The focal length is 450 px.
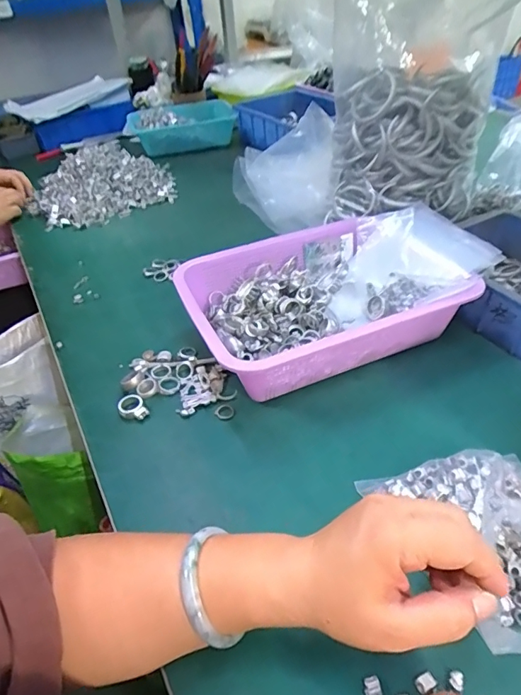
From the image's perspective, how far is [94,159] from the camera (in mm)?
903

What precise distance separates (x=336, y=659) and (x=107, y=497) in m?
0.234

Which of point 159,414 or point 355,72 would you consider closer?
point 159,414

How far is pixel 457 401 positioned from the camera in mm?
469

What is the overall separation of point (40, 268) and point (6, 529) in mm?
543

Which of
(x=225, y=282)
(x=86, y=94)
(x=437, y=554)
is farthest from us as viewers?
(x=86, y=94)

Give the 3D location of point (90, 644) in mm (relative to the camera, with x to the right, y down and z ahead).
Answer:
(-100, 175, 267)

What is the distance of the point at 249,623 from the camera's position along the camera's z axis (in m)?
0.263

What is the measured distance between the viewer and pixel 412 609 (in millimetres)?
226

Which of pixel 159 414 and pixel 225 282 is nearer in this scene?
pixel 159 414

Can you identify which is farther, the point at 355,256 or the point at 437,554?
the point at 355,256

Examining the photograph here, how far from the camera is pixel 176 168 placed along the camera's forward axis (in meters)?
1.068

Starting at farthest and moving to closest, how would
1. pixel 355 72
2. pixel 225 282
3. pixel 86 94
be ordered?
1. pixel 86 94
2. pixel 355 72
3. pixel 225 282

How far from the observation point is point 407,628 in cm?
22.5

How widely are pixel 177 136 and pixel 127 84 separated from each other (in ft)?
0.974

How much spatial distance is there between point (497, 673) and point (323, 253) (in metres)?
0.470

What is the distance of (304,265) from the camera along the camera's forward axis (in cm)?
59.8

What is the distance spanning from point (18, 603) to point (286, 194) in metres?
0.700

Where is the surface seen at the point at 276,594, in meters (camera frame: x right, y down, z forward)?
(0.009, 0.137, 0.251)

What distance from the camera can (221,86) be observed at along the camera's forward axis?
135.9cm

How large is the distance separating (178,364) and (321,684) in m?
0.334

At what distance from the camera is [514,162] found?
68.5 centimetres

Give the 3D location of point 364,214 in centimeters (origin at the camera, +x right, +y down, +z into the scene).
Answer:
(14.9, -18.9, 64.4)
